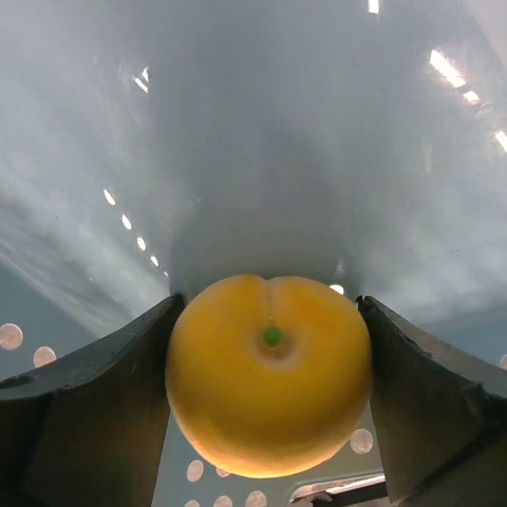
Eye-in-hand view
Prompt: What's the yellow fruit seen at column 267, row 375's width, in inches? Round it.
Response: Approx. 2 inches

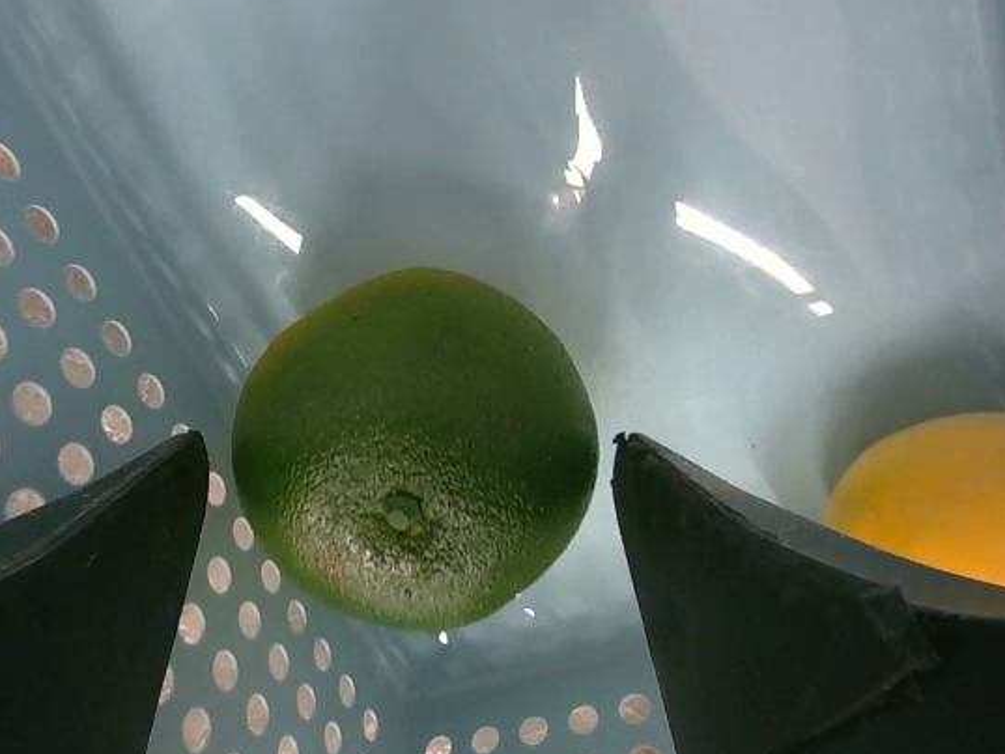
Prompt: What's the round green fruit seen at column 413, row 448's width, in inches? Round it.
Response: Approx. 3 inches

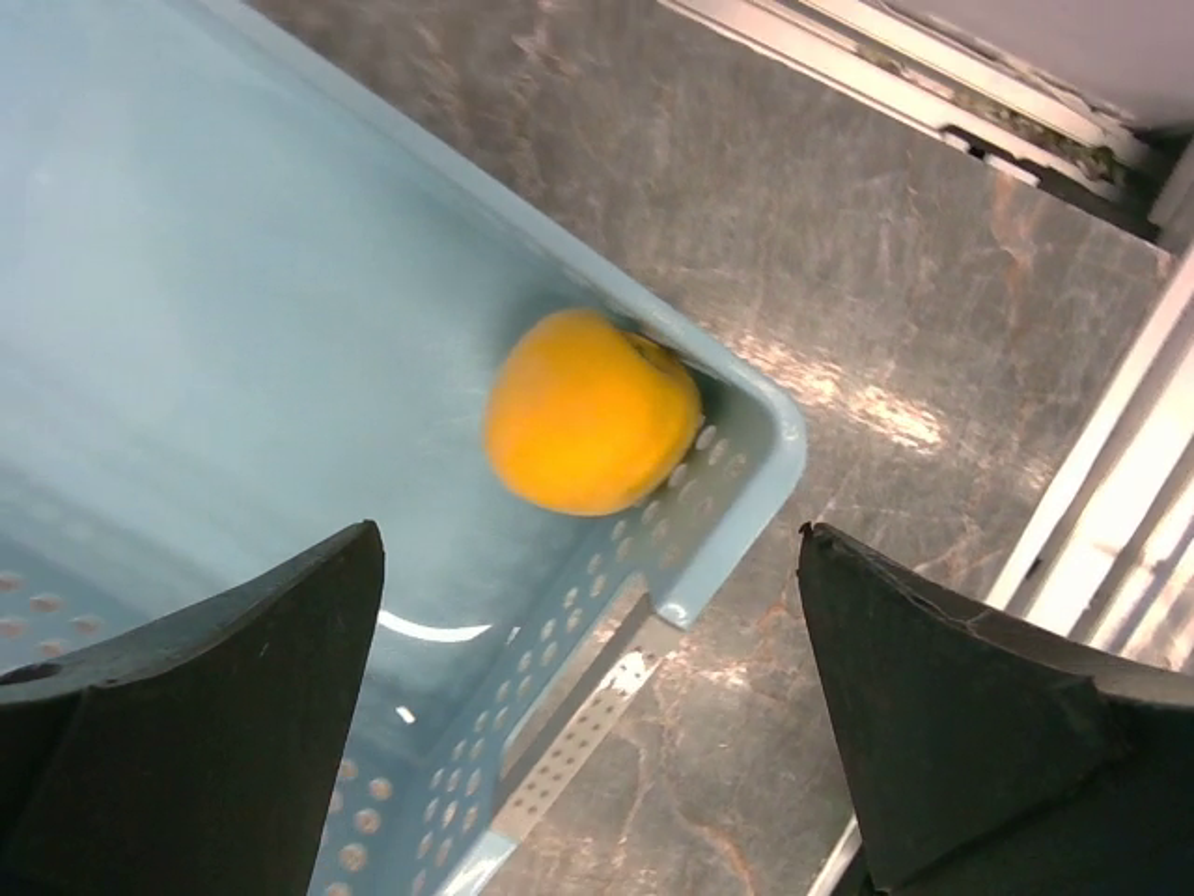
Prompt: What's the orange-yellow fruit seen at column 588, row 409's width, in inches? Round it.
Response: Approx. 2 inches

